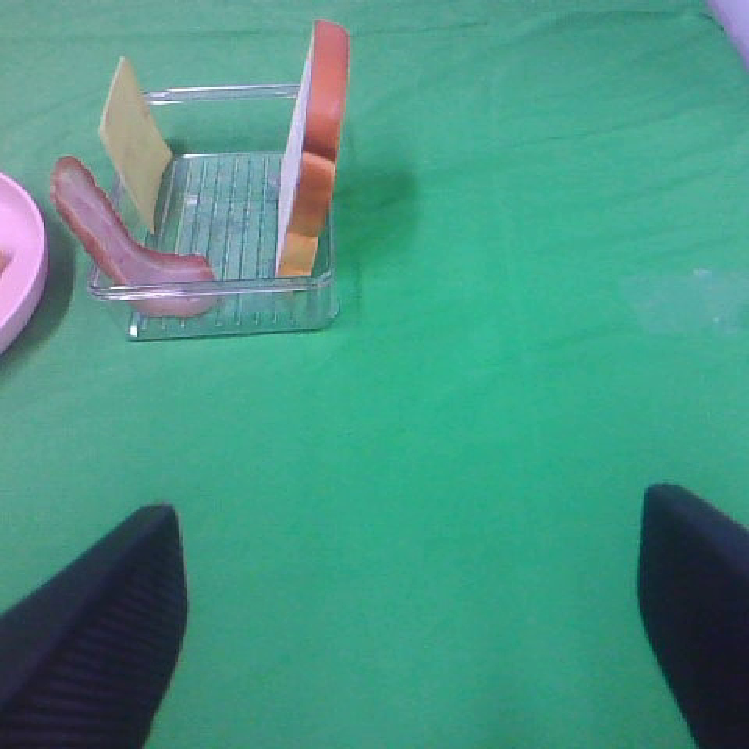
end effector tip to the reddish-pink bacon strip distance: 36.2 cm
